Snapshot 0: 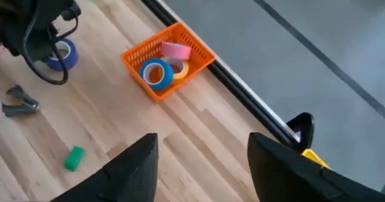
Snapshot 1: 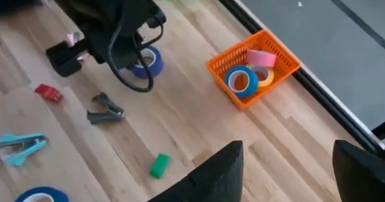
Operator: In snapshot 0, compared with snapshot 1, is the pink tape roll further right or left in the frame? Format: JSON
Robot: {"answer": "left"}
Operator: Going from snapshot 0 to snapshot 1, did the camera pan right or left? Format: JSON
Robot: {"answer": "left"}
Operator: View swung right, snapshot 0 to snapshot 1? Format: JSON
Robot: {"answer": "no"}
